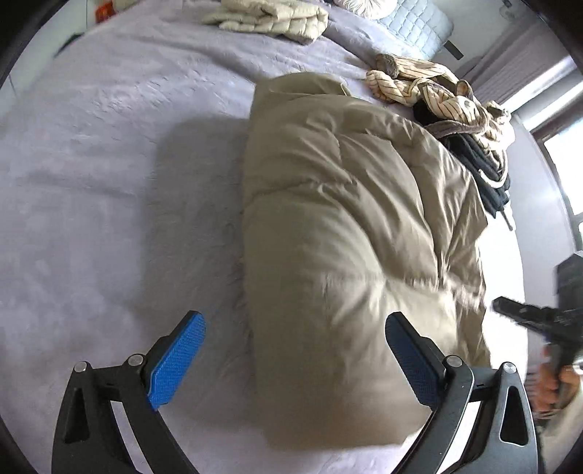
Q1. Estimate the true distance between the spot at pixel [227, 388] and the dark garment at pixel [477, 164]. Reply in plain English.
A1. Going straight from the spot at pixel [227, 388] to the dark garment at pixel [477, 164] covers 67.8 centimetres.

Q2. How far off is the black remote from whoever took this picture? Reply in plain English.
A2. I can't see the black remote here.

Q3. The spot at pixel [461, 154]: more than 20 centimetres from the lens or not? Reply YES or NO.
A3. YES.

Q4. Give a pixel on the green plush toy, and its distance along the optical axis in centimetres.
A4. I don't see any green plush toy in this image.

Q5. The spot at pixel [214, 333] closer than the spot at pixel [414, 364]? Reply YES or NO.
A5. NO.

